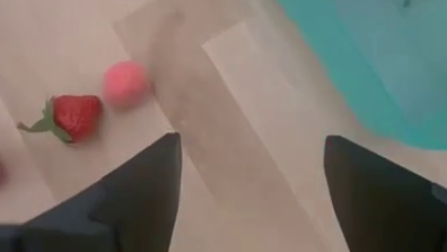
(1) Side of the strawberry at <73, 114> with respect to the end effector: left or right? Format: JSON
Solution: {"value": "left"}
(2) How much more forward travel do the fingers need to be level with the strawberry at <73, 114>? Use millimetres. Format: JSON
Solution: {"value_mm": 118}
